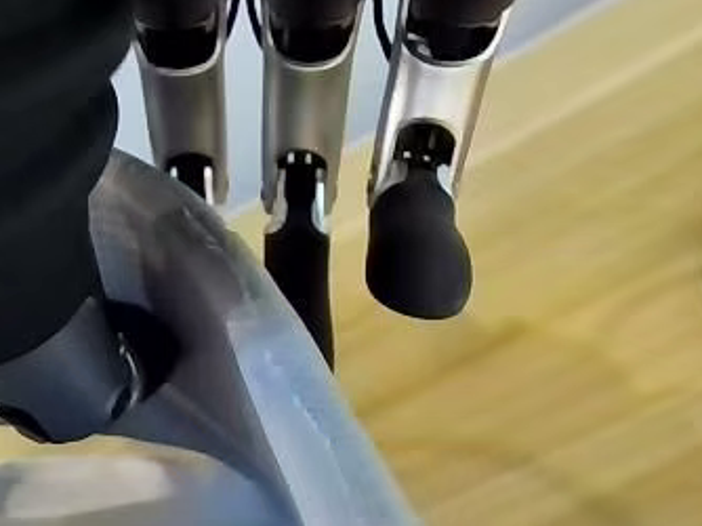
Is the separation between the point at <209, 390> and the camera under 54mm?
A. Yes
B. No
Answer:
B. No
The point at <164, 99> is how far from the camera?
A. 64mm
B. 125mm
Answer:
B. 125mm
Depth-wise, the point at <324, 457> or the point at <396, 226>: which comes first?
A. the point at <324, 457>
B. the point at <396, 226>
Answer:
A. the point at <324, 457>
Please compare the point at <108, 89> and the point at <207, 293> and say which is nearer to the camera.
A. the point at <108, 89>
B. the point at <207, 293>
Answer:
A. the point at <108, 89>
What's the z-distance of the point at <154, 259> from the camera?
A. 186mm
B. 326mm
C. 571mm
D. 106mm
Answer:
D. 106mm
